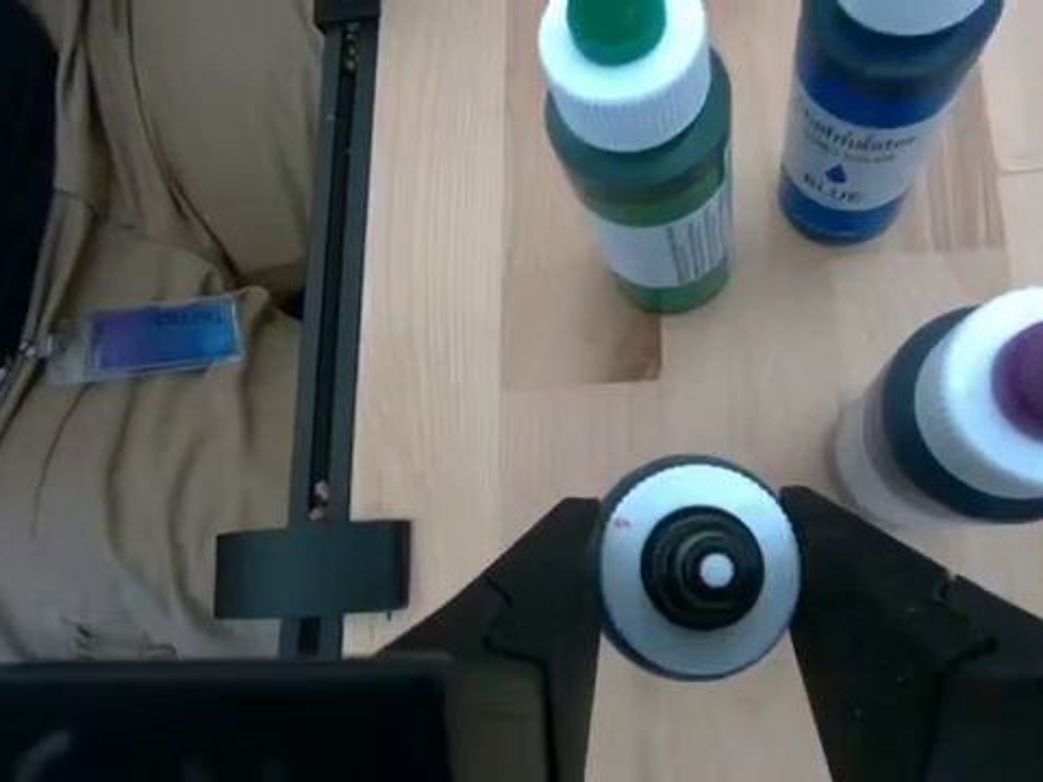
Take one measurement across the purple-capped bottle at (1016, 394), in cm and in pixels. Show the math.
Real size ≈ 3.1 cm
Opposite edges: (1016, 292), (1016, 522)
Size in pixels = 522 - 292 = 230 px
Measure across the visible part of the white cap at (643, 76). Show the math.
Real size ≈ 2.6 cm
Opposite edges: (546, 76), (709, 76)
Size in pixels = 709 - 546 = 163 px
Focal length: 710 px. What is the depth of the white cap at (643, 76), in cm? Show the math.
Depth = focal length · real size / size in pixels = 710 · 2.6 / 163 = 11.3 cm
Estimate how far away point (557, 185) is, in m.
0.211
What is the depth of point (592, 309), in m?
0.202
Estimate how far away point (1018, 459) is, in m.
0.086
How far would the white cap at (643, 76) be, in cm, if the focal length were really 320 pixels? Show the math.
Depth = focal length · real size / size in pixels = 320 · 2.6 / 163 = 5.1 cm
